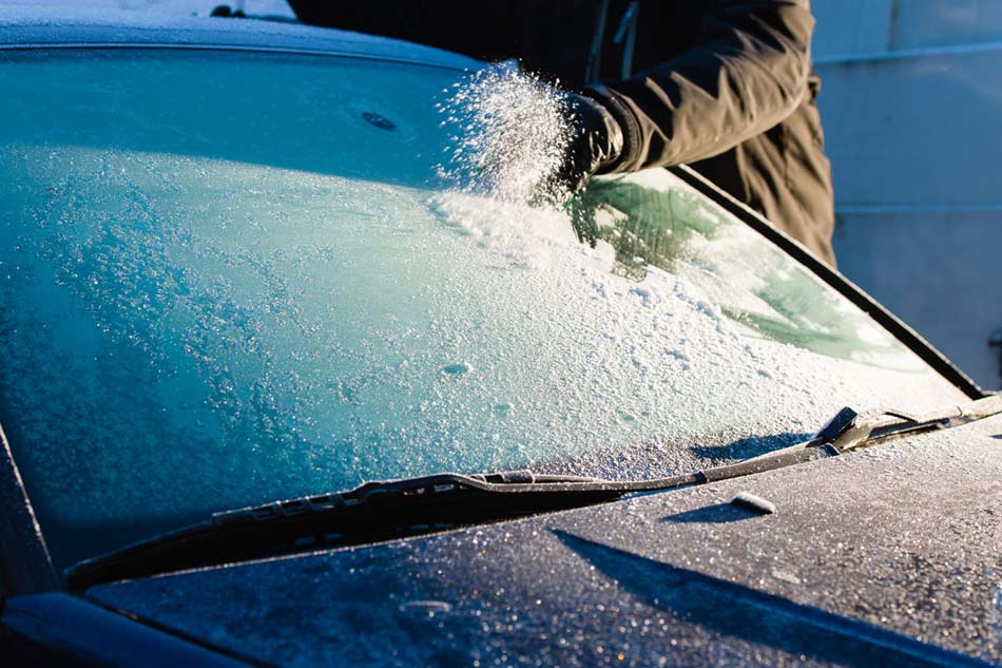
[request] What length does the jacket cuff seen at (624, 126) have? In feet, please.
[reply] Probably 0.4 ft.
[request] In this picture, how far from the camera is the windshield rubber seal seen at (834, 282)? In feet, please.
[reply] Approximately 8.1 ft.
